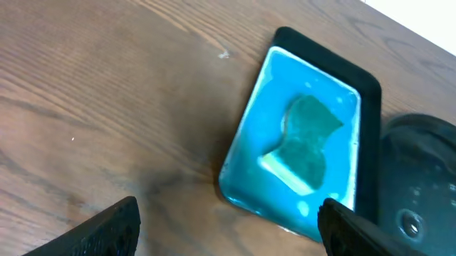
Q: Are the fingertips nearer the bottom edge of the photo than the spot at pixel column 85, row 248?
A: no
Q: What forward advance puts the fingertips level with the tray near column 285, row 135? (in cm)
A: about 17.8 cm
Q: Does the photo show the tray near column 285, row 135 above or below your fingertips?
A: above
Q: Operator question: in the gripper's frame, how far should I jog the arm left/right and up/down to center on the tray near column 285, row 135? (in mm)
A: 68 mm to the right / 59 mm down
